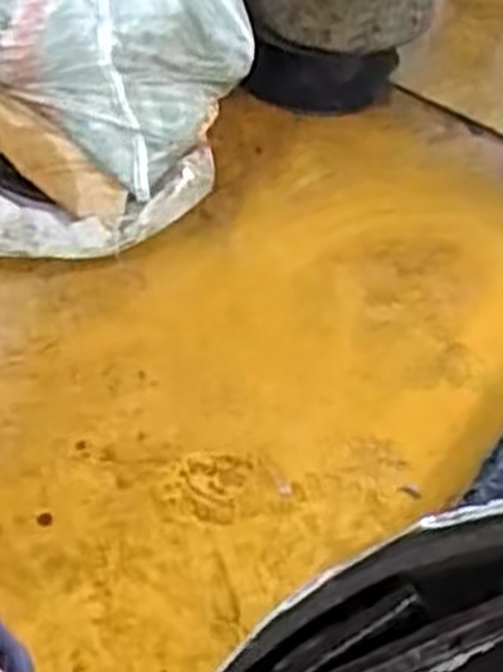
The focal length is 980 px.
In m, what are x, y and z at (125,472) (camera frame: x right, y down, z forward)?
(-0.127, 0.137, 1.012)

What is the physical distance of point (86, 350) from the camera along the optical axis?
1.09 meters

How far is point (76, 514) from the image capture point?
0.97 m

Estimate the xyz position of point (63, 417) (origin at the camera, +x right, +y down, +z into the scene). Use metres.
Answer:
(-0.196, 0.083, 1.042)

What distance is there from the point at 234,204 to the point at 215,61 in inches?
7.21

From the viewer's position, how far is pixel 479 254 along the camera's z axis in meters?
1.21

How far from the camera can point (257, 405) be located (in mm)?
1053

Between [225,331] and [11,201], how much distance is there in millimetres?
298

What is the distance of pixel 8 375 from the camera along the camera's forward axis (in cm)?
106.9

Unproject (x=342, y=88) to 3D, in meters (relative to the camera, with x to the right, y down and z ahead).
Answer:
(0.130, -0.352, 1.371)

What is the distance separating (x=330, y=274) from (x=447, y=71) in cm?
44.1

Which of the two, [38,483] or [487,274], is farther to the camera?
[487,274]

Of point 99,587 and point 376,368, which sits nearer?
point 99,587

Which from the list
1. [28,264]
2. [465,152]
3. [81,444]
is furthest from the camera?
[465,152]

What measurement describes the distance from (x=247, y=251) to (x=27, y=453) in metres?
0.35

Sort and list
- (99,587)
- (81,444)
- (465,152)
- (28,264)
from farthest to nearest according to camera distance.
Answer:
(465,152) → (28,264) → (81,444) → (99,587)

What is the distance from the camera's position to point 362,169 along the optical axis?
128.4 centimetres

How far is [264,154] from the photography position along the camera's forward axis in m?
1.31

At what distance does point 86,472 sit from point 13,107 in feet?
1.50

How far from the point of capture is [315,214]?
1.23 metres

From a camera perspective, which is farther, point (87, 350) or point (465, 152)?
point (465, 152)

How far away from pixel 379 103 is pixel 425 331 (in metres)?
0.41

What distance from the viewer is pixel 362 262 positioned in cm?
118.8
